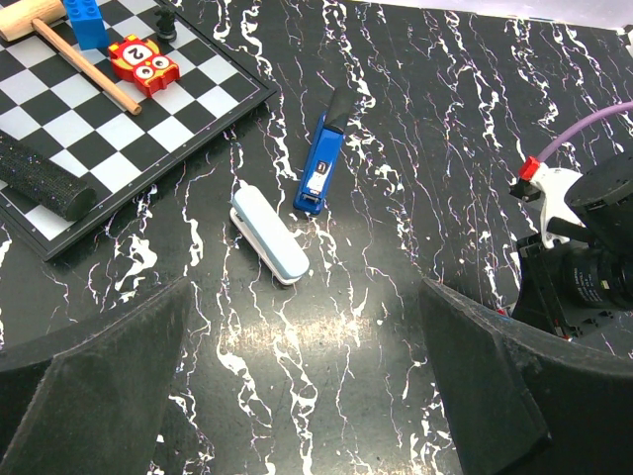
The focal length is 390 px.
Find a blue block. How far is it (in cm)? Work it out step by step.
Position in the image: (88, 20)
Edge pixels: (73, 27), (102, 18)
Size in pixels = sqrt((102 - 73)^2 + (27 - 18)^2) = 30 px
True size: about 3.2 cm
Distance from the camera = focal length * true size / size in pixels = 390 * 3.2 / 30 = 41.6 cm
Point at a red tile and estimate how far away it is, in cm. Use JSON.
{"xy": [144, 63], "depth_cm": 42.9}
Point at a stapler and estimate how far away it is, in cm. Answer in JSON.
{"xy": [318, 168], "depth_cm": 42.6}
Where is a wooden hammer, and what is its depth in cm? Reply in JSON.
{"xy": [83, 63], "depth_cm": 41.5}
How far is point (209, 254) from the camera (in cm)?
40.3
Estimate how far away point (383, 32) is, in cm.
59.8
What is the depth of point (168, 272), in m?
0.387
